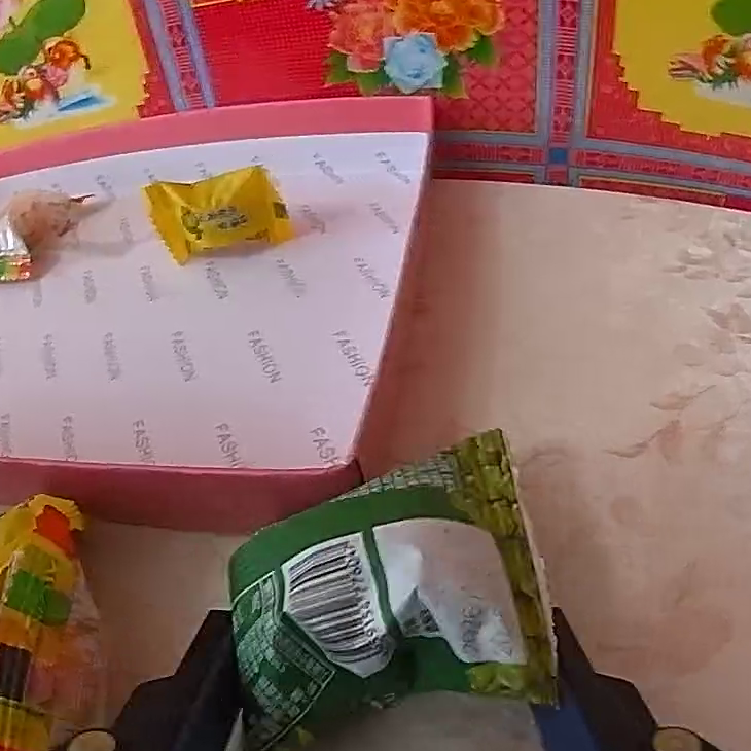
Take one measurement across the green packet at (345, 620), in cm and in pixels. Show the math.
True size ≈ 5.1 cm
Endpoints: (238, 654), (537, 561)
Apparent size = √((537 - 238)² + (654 - 561)²) = 313 px
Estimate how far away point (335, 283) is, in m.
0.192
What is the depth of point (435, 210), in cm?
21.9
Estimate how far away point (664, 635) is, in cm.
12.1
